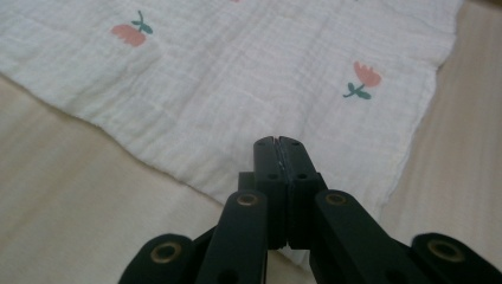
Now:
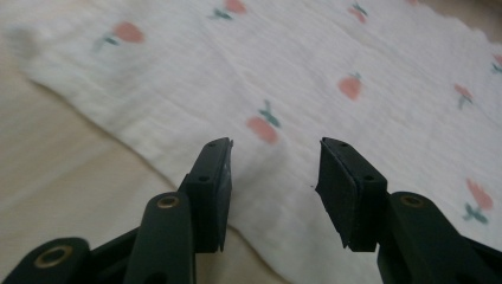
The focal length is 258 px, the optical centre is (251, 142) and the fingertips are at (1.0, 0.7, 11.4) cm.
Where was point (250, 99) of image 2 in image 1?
[120, 11]
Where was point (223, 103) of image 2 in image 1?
[86, 14]
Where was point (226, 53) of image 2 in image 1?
out of view
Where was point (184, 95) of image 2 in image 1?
[46, 11]
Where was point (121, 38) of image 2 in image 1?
out of view
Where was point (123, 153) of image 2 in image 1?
out of view
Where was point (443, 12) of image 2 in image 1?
out of view
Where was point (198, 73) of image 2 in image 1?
out of view
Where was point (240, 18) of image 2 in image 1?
out of view
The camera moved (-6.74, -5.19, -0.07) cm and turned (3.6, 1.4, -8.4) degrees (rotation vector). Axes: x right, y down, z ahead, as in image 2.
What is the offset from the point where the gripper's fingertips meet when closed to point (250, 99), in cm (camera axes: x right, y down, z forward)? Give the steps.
Match in image 1: (120, 11)
Lens distortion: small
Without the rotation = (120, 11) rotated by (-3.6, -1.4, 8.4) degrees = (135, 12)
Parallax in x = 135 − 250 = -115 px
Pixels from centre = 135 − 251 = -116 px
Depth = (focal length × move right − pixels from centre × move ahead) / parallax = (258 × (-6.74) − (-116) × (-0.07)) / (-115) = (-1738.92 − 8.12) / (-115) = -1747.04 / (-115) = 15.2 cm
Right of the camera = (x − centre x) × depth / focal length = (250 − 251) × 15.2 / 258 = -0.1 cm
Down from the camera = (y − centre y) × depth / focal length = (99 − 142) × 15.2 / 258 = -2.5 cm
Offset = (right, down, depth) − fingertips = (-0.1, -2.5, 15.2) − (1.0, 0.7, 11.4) = (-1.1, -3.2, 3.8) cm
Would closing now pinch that exact spot? no
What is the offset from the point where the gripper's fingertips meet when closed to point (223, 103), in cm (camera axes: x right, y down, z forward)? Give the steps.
Match in image 1: (86, 14)
Lens distortion: small
Without the rotation = (86, 14) rotated by (-3.6, -1.4, 8.4) degrees = (101, 9)
Parallax in x = 101 − 223 = -122 px
Pixels from centre = 101 − 251 = -150 px
Depth = (focal length × move right − pixels from centre × move ahead) / parallax = (258 × (-6.74) − (-150) × (-0.07)) / (-122) = (-1738.92 − 10.5) / (-122) = -1749.42 / (-122) = 14.3 cm
Right of the camera = (x − centre x) × depth / focal length = (223 − 251) × 14.3 / 258 = -1.6 cm
Down from the camera = (y − centre y) × depth / focal length = (103 − 142) × 14.3 / 258 = -2.2 cm
Offset = (right, down, depth) − fingertips = (-1.6, -2.2, 14.3) − (1.0, 0.7, 11.4) = (-2.6, -2.9, 2.9) cm
Would closing now pinch that exact spot? no
